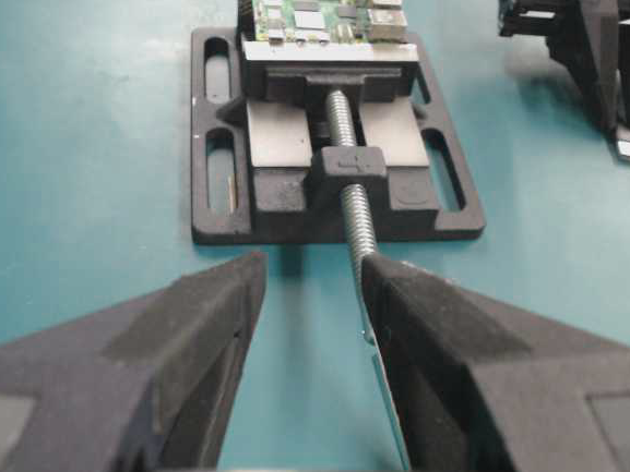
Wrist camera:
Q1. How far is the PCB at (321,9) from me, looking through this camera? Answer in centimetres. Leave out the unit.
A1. 44.3

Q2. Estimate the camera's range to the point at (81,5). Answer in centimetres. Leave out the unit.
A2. 51.4

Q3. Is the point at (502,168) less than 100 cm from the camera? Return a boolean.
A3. True

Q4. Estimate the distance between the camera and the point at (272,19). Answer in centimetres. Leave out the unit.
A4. 42.4

